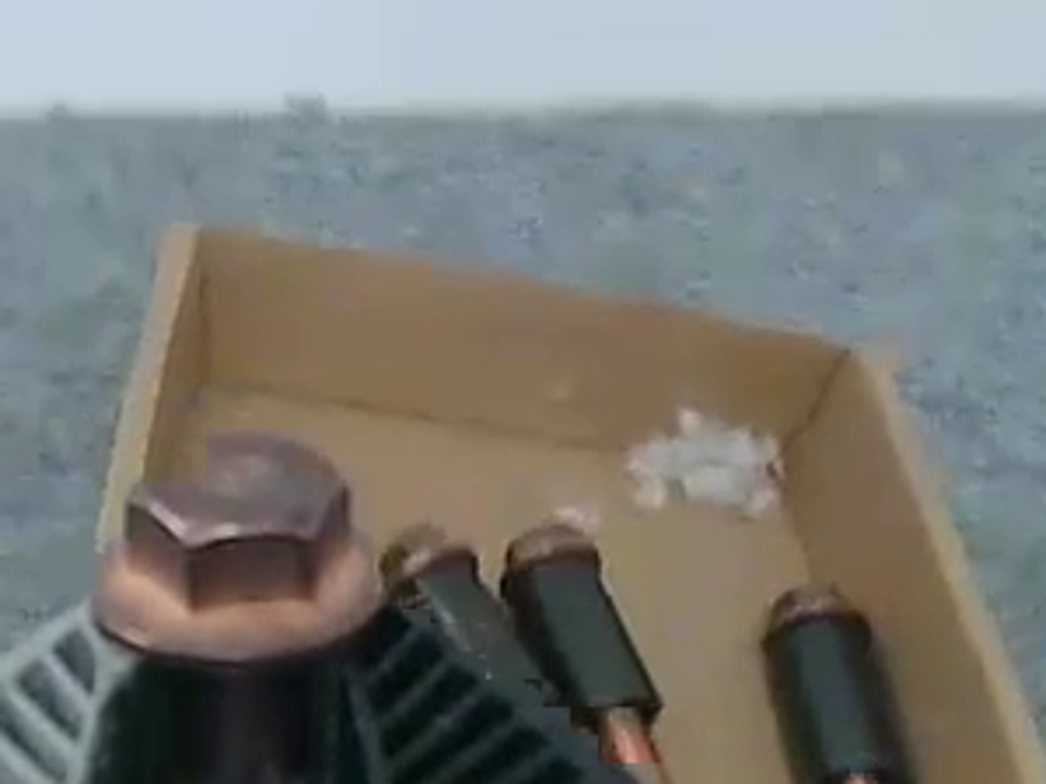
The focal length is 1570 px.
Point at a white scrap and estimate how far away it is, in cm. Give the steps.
Position in the image: (718, 463)
Endpoints: (627, 457), (781, 467)
Size in the image = √((781 − 627)² + (467 − 457)²) = 154 px
Physical size ≈ 3.5 cm
Depth = focal length × physical size / size in the image = 1570 × 3.5 / 154 = 35.7 cm
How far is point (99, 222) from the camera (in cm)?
39.5
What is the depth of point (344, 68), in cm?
45.5
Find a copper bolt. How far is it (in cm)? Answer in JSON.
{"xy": [239, 575], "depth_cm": 10.8}
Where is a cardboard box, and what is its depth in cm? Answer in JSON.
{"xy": [481, 400], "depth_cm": 34.9}
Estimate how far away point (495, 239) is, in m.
0.42
